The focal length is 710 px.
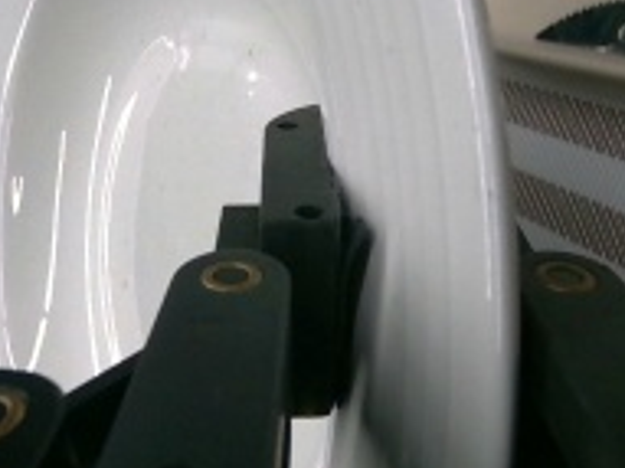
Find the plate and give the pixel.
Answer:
(240, 112)

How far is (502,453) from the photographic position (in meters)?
0.069

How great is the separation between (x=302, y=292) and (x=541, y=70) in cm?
13.7

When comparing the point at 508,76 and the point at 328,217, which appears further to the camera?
the point at 508,76

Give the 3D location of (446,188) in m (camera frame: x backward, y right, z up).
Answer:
(-0.074, 0.014, 0.005)

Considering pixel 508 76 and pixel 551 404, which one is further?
pixel 508 76

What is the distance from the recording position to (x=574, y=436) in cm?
6.1

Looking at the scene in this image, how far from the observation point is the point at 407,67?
0.078m

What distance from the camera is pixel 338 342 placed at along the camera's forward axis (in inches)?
3.45

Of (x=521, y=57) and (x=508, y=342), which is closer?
(x=508, y=342)

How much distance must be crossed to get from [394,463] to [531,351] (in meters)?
0.020

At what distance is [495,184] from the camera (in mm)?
69

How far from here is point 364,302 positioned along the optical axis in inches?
3.43

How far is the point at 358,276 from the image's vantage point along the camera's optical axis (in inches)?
3.43

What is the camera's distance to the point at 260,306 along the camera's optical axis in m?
0.074

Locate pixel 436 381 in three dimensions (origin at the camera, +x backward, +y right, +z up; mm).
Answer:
(-75, 13, -15)

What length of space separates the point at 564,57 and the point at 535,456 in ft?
0.432
